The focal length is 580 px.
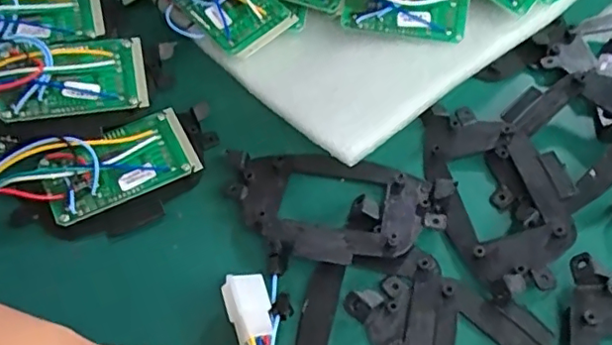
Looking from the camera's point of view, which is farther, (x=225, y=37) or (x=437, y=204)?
(x=225, y=37)

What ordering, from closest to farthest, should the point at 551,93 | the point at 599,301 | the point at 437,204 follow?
1. the point at 599,301
2. the point at 437,204
3. the point at 551,93

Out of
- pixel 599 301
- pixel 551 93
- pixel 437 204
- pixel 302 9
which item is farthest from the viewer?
pixel 302 9

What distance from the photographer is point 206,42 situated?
36.9cm

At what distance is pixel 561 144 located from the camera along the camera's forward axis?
0.340 metres

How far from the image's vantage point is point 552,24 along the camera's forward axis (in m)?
0.385

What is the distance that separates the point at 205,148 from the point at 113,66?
7.5 centimetres

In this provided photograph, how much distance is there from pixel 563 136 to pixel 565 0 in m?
0.100

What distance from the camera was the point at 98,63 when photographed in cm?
35.2

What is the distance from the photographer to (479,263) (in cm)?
29.3

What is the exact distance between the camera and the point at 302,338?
0.276 meters

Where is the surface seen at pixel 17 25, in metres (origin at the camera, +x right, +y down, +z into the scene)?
(-0.182, -0.093, 0.369)

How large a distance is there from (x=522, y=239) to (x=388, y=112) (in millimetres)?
97

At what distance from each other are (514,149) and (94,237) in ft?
0.777

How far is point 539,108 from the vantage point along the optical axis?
0.341 metres

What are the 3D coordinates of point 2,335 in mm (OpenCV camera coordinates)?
(-118, 63, 227)

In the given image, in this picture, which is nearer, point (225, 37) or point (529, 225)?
point (529, 225)

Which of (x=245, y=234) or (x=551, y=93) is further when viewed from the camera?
(x=551, y=93)

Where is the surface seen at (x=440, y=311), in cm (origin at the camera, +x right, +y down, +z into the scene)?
(6.5, 6.7, 28.1)

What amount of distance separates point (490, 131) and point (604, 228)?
3.12 inches

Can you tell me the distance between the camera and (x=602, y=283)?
283 mm

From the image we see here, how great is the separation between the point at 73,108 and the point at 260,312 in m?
0.168

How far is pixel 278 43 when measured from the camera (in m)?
0.368
